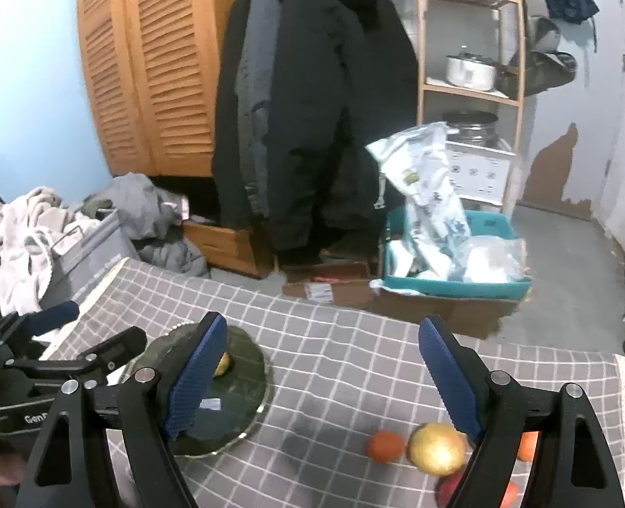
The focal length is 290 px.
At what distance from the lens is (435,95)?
86.7 cm

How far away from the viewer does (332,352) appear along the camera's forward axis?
1.403ft

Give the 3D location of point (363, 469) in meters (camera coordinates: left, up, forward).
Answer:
(-0.064, -0.284, 0.296)

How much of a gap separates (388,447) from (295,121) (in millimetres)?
603

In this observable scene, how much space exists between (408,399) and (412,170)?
43.5 cm

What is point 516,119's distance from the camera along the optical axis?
57.7cm

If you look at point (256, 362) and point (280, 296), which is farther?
point (280, 296)

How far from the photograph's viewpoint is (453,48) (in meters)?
0.73

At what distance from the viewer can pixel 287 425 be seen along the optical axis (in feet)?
1.11

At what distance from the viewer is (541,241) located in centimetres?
114.0

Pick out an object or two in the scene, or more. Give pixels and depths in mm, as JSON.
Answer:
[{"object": "plate", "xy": [245, 388], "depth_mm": 410}, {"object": "yellow fruit", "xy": [437, 449], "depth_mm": 261}]

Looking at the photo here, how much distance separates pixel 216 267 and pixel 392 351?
0.92 meters

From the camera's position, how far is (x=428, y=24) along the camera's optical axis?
0.71 meters

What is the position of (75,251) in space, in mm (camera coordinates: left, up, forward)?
(576, 0, 523)

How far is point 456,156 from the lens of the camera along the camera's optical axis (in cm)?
68.3

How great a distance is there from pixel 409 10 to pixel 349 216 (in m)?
0.80

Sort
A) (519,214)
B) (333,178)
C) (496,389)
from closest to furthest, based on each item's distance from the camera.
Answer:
(496,389) → (333,178) → (519,214)

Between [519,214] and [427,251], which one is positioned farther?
[519,214]
